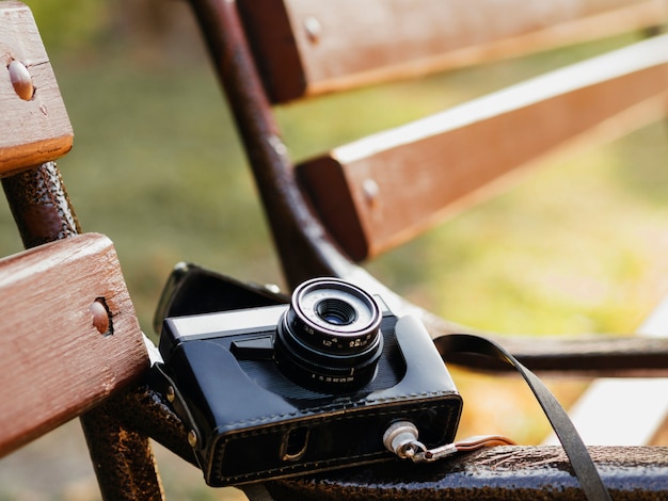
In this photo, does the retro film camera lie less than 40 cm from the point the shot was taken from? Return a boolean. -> False
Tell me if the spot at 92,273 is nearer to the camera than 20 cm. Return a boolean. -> False
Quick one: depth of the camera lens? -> 55.1 cm
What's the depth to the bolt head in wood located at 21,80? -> 55.6 cm
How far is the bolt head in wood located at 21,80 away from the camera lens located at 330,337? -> 17.6 cm
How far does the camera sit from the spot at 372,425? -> 54.8 cm
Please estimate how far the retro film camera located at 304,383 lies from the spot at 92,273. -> 10.4 cm
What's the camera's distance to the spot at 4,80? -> 54.9 cm
